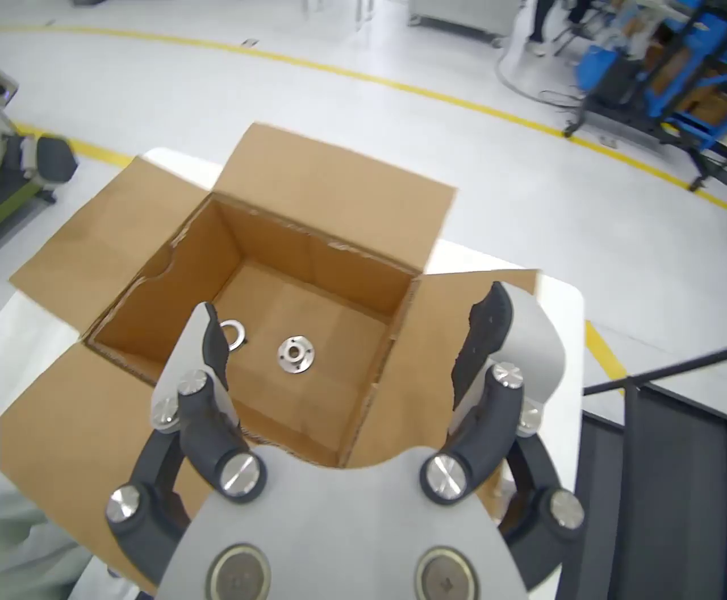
depth of the grey plate at (341, 511) ... 0.053 m.
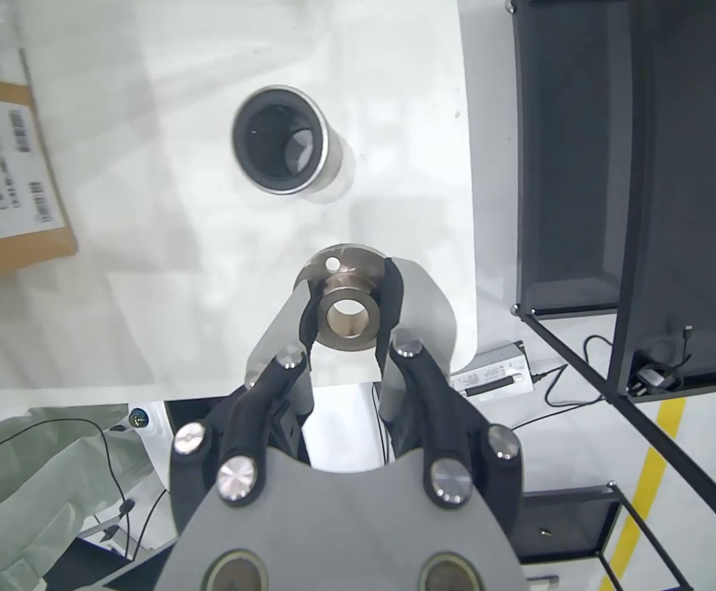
depth of the brass flanged bushing at (347, 316) ... 0.134 m.
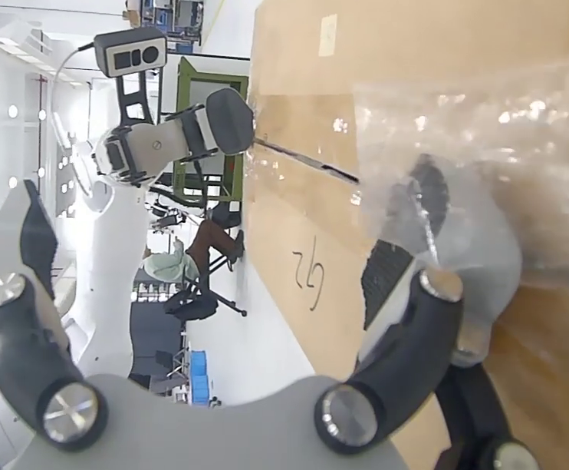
depth of the spot at (342, 11) ... 0.163 m.
